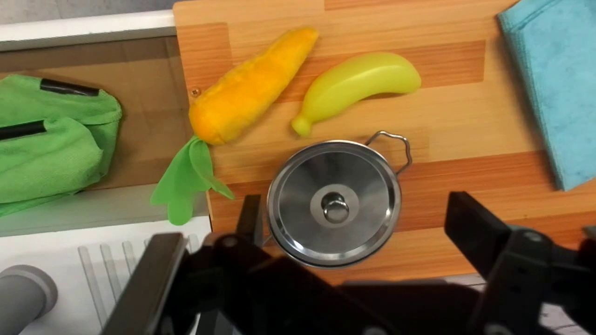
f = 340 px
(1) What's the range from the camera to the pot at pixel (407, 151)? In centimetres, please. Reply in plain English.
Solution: The camera sees the pot at pixel (407, 151) at a depth of 27.0 cm.
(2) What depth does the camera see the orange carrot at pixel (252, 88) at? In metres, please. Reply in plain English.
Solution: The depth of the orange carrot at pixel (252, 88) is 0.227 m.
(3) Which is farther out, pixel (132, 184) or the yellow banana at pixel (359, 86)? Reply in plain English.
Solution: Between pixel (132, 184) and the yellow banana at pixel (359, 86), the object deeper in the scene is pixel (132, 184).
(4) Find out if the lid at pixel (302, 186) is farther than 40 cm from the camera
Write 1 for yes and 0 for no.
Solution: 0
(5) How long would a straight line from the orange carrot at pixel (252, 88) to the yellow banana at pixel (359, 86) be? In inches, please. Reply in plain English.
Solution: Straight-line distance, the orange carrot at pixel (252, 88) to the yellow banana at pixel (359, 86): 2.9 in.
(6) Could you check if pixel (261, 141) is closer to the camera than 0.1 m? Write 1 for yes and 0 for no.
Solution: 0
